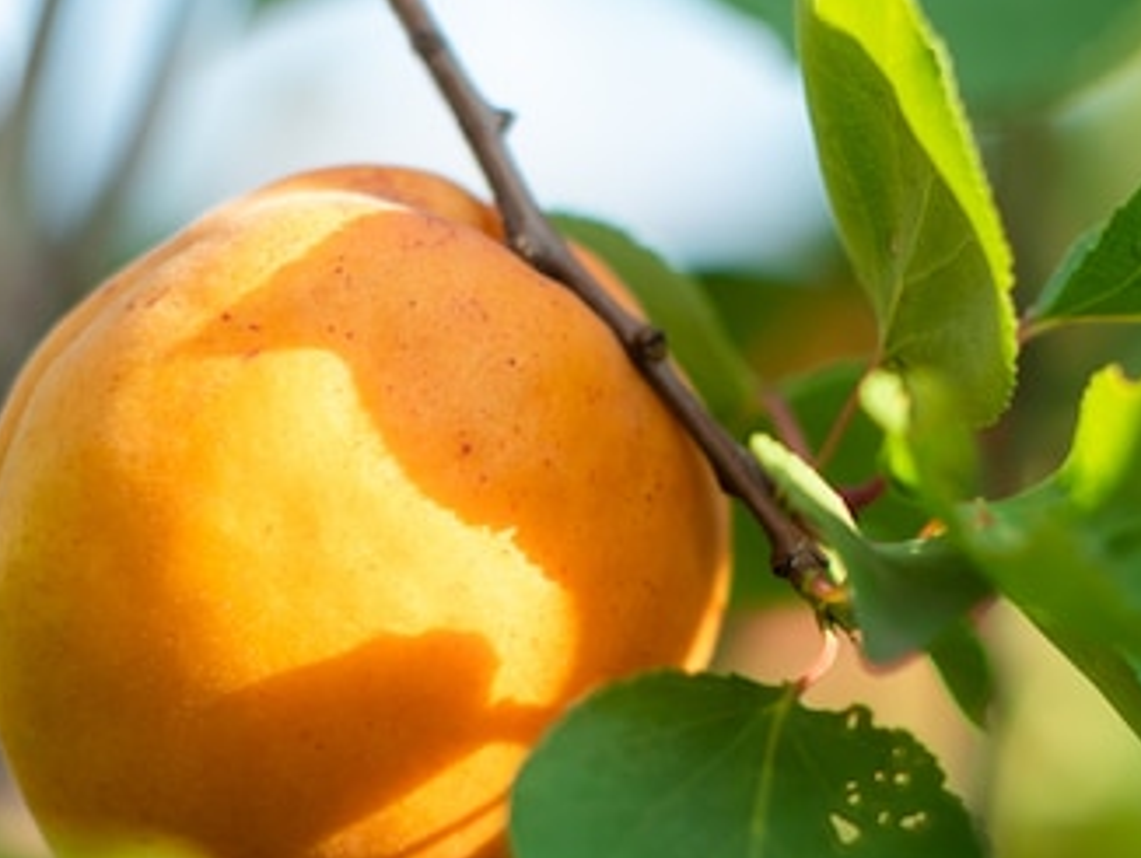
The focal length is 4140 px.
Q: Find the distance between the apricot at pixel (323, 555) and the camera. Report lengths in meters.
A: Roughly 0.251 meters.
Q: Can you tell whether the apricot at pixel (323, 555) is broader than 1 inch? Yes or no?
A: Yes.
